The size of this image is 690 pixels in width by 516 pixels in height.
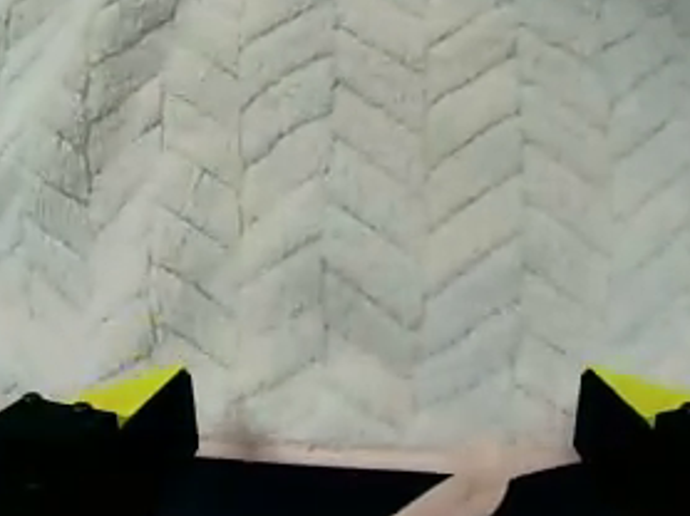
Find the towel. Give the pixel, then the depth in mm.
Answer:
[383,33], 128 mm

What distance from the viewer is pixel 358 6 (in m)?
0.13

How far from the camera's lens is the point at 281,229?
0.13 m

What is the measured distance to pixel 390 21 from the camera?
12.8cm

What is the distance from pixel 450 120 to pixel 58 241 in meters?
0.11

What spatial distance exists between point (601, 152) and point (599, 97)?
0.01m

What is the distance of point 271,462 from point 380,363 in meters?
0.04

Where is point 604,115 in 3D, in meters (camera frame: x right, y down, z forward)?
(0.069, -0.036, 0.124)

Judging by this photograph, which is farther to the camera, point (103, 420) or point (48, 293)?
point (48, 293)

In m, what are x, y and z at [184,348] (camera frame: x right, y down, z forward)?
(-0.042, 0.025, 0.134)

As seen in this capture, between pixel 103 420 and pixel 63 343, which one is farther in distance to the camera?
pixel 63 343

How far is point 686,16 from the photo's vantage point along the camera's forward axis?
4.72 inches

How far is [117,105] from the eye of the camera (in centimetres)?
13.4

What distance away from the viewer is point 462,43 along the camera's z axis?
126 millimetres

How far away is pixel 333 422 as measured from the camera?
13.1 cm

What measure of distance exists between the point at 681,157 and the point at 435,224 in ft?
0.24

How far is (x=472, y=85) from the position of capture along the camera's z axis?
4.98 inches
